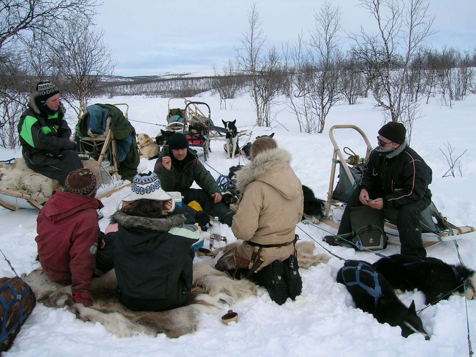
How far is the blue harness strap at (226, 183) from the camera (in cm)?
511.3
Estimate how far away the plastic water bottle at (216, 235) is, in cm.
325.8
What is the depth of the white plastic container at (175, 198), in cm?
304.3
